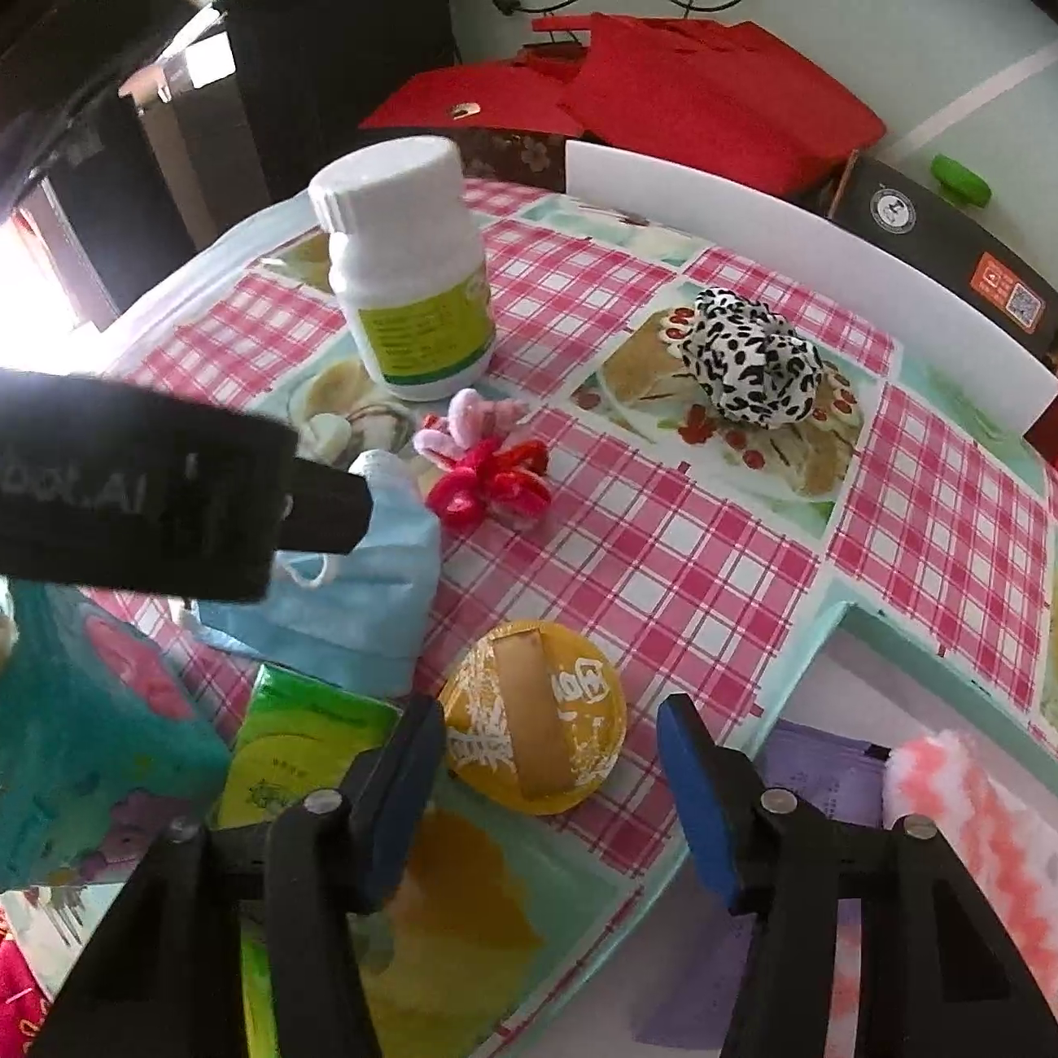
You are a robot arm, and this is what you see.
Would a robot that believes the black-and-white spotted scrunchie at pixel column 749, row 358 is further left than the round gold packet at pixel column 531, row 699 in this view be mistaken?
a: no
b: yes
b
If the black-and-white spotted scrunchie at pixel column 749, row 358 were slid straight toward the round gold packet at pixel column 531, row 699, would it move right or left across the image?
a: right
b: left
b
